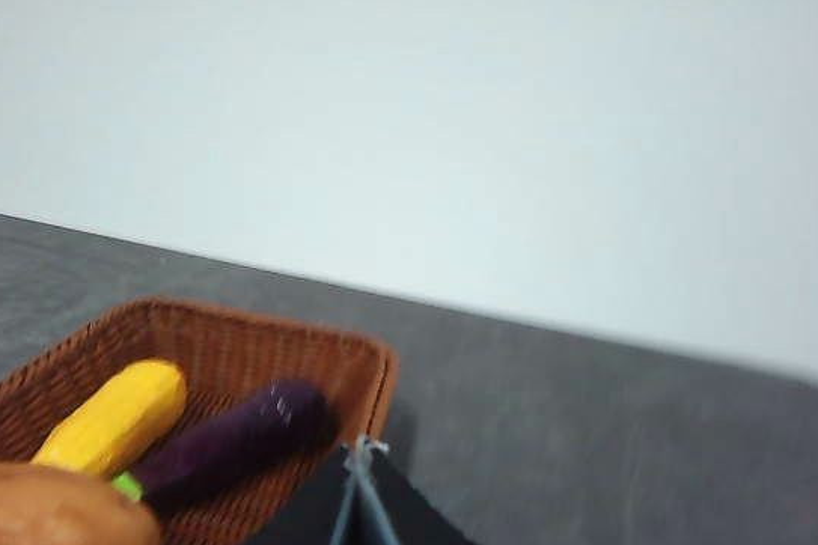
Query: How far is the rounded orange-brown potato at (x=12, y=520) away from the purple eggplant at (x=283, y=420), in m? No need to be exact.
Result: 0.16 m
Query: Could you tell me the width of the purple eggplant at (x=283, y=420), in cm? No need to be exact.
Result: 4 cm
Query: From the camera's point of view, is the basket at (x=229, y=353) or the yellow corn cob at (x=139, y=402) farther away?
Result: the basket
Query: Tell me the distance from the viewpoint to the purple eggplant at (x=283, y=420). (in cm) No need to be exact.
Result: 39 cm
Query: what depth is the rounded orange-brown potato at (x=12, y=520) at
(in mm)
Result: 254 mm
